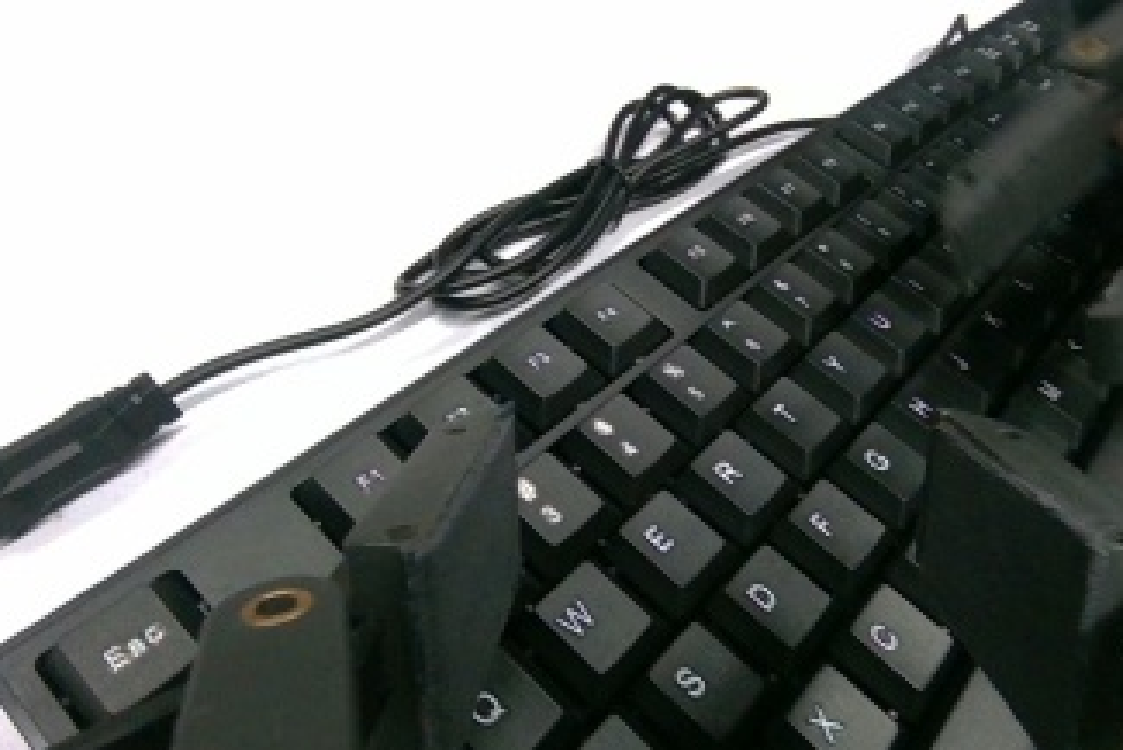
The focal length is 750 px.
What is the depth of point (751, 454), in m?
0.14
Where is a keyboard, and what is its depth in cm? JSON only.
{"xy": [734, 686], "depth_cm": 11.0}
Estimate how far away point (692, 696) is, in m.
0.11
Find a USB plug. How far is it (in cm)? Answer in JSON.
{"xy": [22, 478], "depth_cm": 12.2}
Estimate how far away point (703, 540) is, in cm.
12.3
